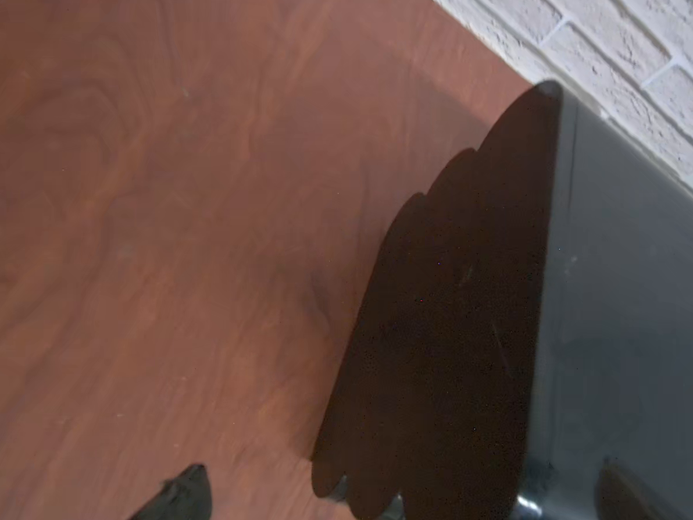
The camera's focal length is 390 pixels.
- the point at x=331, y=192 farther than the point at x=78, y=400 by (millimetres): 84
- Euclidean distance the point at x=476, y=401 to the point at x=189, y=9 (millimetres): 338
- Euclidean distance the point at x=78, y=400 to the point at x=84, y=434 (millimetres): 16
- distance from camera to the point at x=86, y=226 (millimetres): 256
